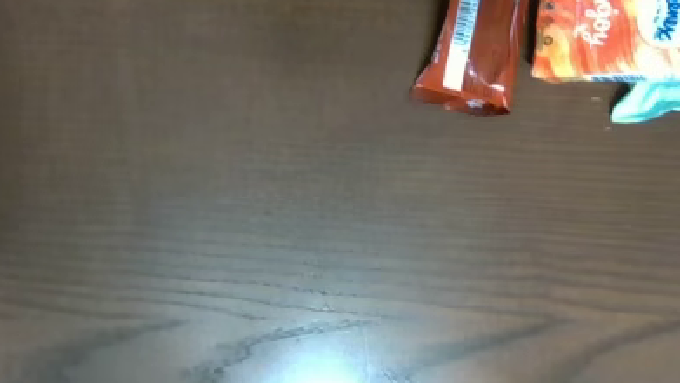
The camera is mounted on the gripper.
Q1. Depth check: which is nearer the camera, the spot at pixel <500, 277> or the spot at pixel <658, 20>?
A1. spot at pixel <658, 20>

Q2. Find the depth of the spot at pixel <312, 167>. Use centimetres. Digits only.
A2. 31.1

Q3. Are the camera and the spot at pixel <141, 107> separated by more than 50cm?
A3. No

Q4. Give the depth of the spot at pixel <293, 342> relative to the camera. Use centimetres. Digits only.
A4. 31.9

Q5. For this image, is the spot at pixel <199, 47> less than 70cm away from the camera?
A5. Yes

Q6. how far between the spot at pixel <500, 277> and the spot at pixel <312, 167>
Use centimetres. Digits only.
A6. 12.5

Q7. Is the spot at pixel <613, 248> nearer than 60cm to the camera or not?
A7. Yes

